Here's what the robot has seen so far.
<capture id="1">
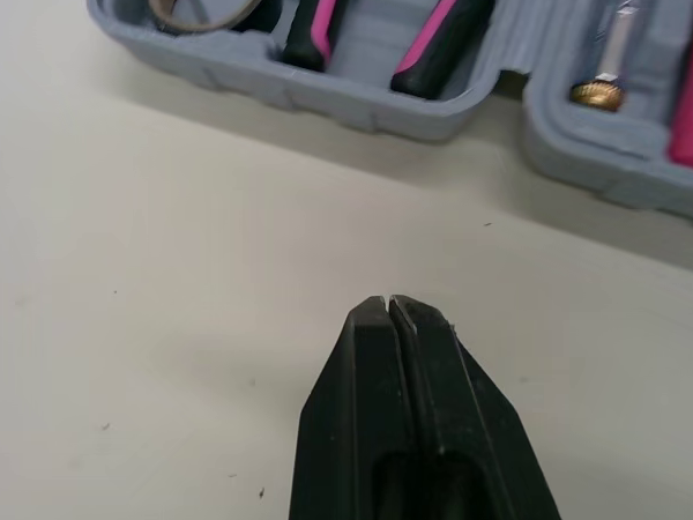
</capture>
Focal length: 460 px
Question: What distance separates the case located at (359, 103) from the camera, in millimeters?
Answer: about 122 mm

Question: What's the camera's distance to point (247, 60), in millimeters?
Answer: about 125 mm

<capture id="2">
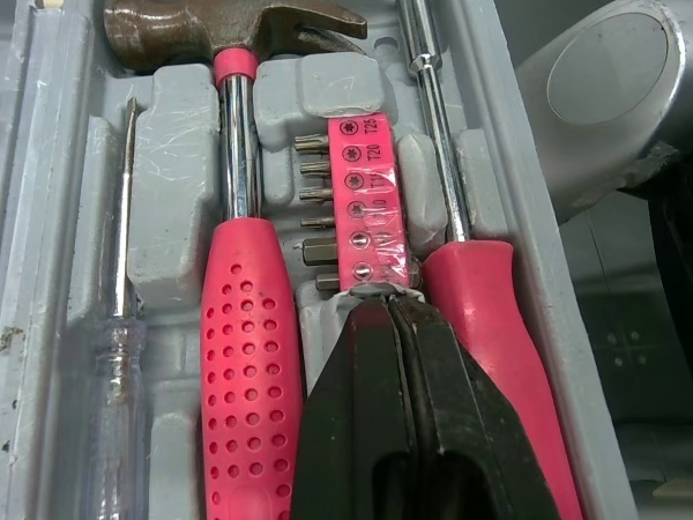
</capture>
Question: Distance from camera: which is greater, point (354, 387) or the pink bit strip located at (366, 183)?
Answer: the pink bit strip located at (366, 183)

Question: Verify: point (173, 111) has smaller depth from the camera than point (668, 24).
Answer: yes

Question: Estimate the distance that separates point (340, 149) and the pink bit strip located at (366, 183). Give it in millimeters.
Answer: about 11 mm

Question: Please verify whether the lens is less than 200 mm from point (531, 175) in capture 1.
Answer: yes

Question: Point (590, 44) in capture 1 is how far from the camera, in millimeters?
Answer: about 123 mm

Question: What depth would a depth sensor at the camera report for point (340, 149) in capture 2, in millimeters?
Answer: about 114 mm

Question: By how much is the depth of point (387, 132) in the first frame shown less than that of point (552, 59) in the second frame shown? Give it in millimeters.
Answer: 127 mm

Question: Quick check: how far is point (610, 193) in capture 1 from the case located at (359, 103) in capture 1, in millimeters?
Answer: about 71 mm

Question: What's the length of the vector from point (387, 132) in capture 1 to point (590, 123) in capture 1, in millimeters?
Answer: about 54 mm

